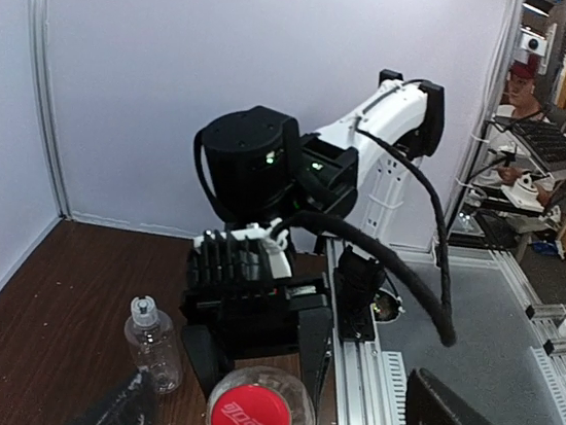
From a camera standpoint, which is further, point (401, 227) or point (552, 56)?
point (401, 227)

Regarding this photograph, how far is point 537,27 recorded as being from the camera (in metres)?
0.526

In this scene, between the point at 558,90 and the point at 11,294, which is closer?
the point at 558,90

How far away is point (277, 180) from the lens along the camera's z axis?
0.241 meters

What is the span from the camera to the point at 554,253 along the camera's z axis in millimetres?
2237

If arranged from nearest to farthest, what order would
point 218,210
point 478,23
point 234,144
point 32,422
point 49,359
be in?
point 234,144
point 218,210
point 32,422
point 49,359
point 478,23

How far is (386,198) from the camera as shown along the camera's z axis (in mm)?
526

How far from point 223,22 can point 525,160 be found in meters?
0.764

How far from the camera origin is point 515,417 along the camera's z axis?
17.85 inches

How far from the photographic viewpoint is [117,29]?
1.988ft

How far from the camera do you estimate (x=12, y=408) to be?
0.374 meters

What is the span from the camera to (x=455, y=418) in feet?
0.203

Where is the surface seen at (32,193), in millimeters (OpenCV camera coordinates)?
(-619, -45, 702)

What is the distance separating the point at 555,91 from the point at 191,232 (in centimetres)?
87.7

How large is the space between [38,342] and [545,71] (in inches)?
43.17

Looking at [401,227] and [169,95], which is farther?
[401,227]

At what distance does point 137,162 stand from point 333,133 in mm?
579

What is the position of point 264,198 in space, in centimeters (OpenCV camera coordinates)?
(-1.3, -1.0, 24.3)

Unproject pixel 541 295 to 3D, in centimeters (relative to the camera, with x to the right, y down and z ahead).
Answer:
(172.0, 55.4, 181.7)

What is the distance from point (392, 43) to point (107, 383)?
0.796 meters

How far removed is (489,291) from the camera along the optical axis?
739mm

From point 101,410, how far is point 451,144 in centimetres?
79.0

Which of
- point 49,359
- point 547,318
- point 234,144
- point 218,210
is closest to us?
point 234,144
